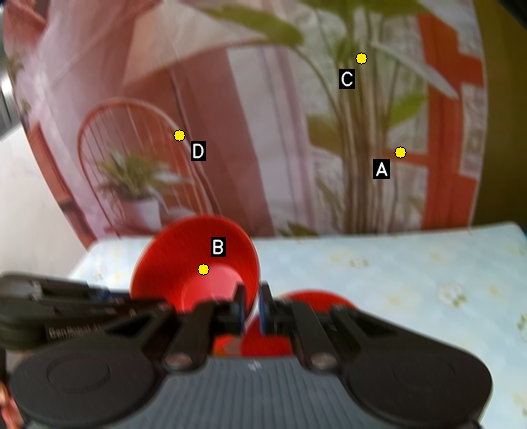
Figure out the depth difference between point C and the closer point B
2 inches
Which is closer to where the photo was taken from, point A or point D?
point A
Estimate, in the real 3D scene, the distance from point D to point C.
13 inches
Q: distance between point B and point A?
13 inches
